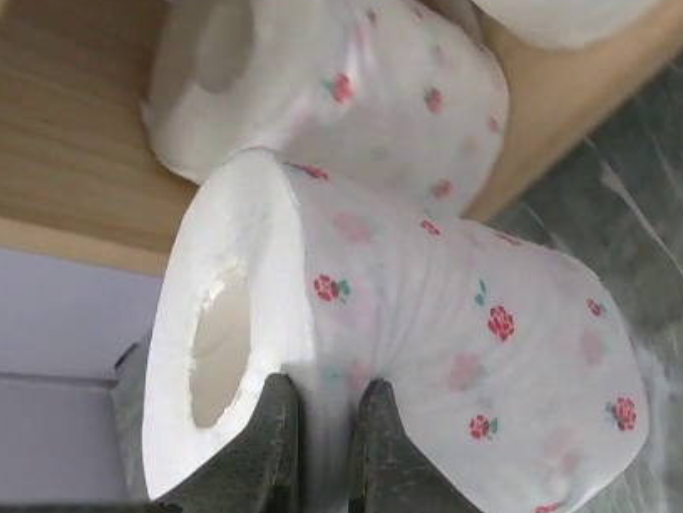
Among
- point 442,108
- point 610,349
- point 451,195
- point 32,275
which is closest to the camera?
point 610,349

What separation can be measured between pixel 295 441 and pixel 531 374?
0.081 metres

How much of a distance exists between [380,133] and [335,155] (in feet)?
0.059

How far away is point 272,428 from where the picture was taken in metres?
0.107

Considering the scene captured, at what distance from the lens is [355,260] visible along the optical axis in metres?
0.143

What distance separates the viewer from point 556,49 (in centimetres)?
28.2

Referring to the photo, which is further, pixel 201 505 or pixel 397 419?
pixel 397 419

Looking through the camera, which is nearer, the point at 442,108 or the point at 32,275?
the point at 442,108

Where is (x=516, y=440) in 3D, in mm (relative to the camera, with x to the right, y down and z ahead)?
(44, 46, 160)

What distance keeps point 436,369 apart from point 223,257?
0.063 meters

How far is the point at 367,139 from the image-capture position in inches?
9.24

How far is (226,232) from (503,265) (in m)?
0.073

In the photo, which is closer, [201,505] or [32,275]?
[201,505]

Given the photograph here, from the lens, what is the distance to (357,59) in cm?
22.8

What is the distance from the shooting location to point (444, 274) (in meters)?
0.157

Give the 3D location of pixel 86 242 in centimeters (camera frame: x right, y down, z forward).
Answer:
(-8.8, -0.5, 23.2)

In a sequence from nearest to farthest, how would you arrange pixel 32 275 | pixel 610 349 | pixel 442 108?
pixel 610 349
pixel 442 108
pixel 32 275

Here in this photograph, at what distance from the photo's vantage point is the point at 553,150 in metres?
0.283

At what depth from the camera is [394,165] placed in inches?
9.73

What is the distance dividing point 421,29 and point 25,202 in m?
0.154

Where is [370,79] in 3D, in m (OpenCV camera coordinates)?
(0.010, -0.060, 0.231)

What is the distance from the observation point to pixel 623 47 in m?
0.262

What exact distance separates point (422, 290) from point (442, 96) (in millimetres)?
126
